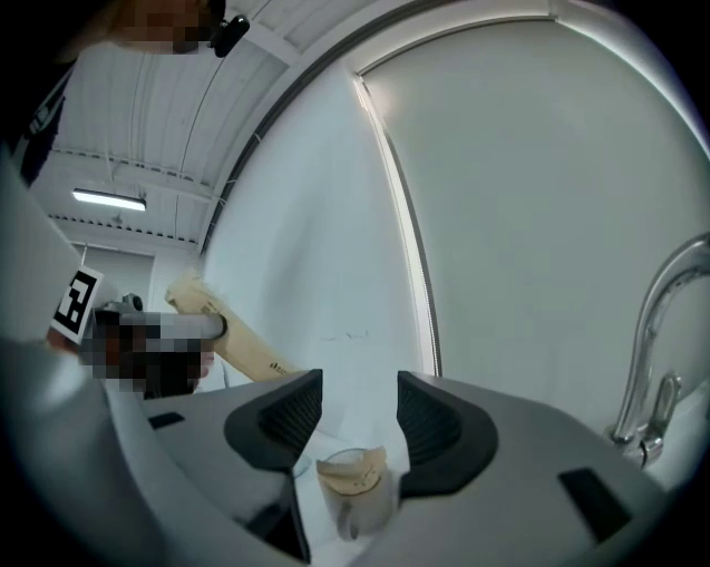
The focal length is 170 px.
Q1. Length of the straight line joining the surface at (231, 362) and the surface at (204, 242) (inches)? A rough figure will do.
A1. 159

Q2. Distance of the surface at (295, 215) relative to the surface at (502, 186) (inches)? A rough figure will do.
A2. 20

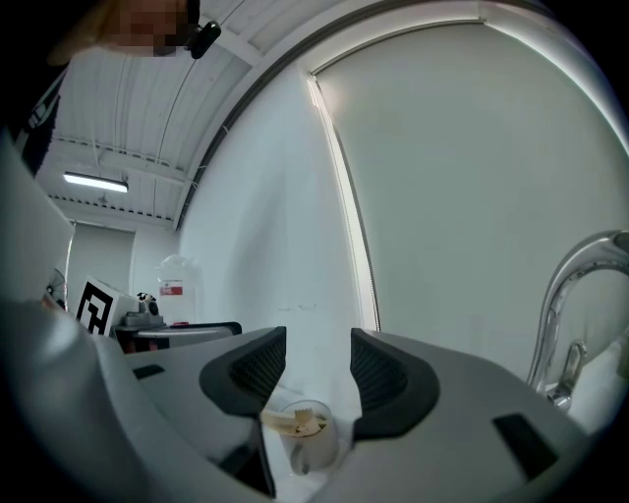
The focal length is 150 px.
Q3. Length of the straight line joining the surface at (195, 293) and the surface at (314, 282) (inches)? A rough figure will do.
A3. 45

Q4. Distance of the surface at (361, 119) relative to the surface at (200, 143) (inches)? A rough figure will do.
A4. 76

